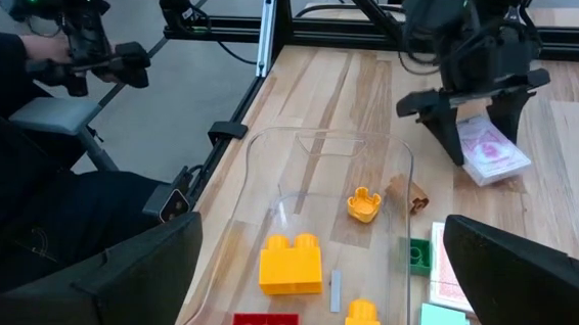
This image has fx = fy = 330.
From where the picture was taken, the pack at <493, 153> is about 0.404 m away.
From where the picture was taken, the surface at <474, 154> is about 0.405 m away.
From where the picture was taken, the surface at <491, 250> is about 0.083 m away.
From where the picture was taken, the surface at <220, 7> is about 2.695 m away.
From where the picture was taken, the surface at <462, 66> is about 0.377 m away.
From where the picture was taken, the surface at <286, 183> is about 0.453 m away.
